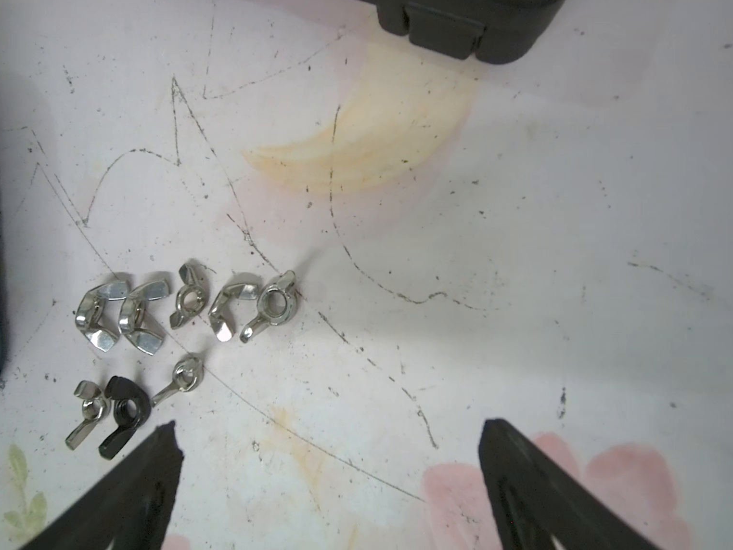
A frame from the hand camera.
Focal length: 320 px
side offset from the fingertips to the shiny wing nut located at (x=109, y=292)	0.13 m to the left
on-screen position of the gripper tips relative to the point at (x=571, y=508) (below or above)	Above
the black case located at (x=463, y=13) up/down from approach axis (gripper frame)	0.11 m up
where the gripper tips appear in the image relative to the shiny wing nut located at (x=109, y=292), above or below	Below
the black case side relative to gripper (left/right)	Right
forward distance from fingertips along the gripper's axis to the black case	0.09 m
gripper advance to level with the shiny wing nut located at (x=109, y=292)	0.09 m
